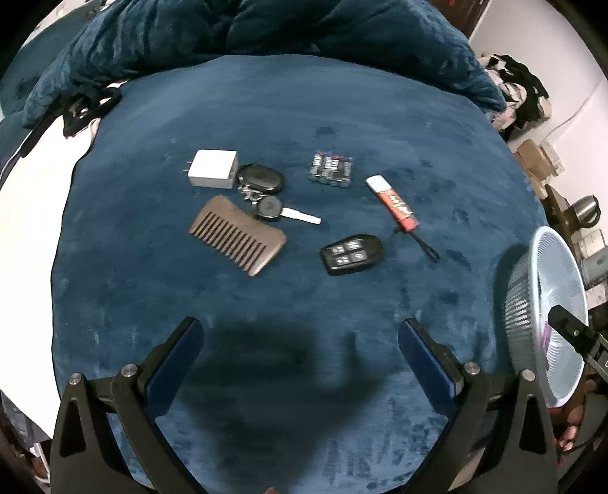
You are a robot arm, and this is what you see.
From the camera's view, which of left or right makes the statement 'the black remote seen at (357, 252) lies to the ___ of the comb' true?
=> right
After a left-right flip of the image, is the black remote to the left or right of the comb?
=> left
